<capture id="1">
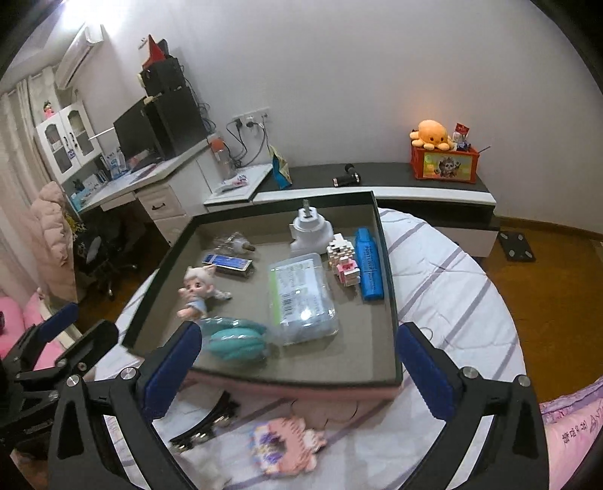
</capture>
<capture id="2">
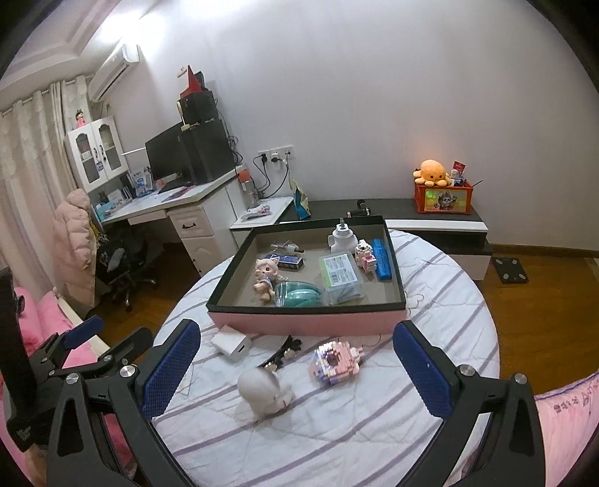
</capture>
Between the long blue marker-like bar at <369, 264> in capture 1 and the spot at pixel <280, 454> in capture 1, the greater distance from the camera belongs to the long blue marker-like bar at <369, 264> in capture 1.
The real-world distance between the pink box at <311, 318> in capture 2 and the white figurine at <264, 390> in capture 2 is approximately 4.4 in.
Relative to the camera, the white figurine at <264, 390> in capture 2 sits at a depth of 8.0 in.
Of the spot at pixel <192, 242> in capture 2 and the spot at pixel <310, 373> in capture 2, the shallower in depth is the spot at pixel <310, 373> in capture 2.
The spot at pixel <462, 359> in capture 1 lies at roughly 6.3 in from the camera.
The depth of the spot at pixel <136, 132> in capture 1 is 44.5 in.
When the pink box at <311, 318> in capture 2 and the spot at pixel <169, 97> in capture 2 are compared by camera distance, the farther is the spot at pixel <169, 97> in capture 2.
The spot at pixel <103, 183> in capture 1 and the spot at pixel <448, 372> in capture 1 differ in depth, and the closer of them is the spot at pixel <448, 372> in capture 1.
